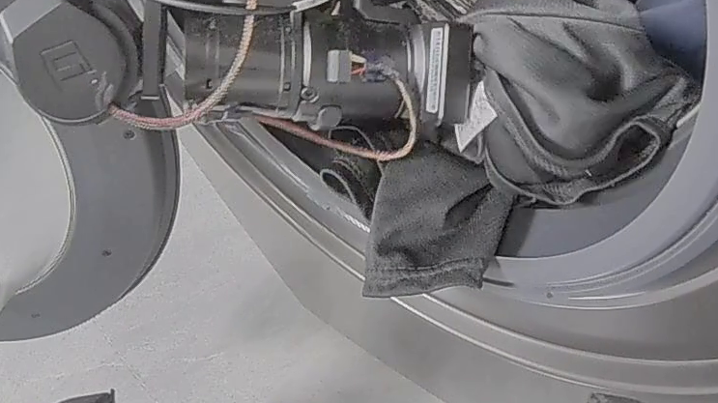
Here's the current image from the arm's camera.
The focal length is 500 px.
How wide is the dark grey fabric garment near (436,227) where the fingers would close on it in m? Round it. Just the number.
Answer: 0.07
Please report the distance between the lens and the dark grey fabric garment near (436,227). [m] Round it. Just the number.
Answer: 0.26
